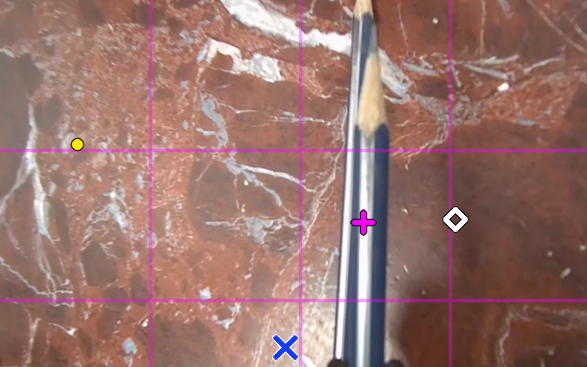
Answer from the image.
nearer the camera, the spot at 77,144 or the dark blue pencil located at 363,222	The dark blue pencil located at 363,222.
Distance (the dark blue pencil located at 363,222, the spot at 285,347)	2.5 inches.
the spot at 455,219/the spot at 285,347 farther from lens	The spot at 285,347.
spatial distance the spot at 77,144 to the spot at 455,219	6.1 inches.
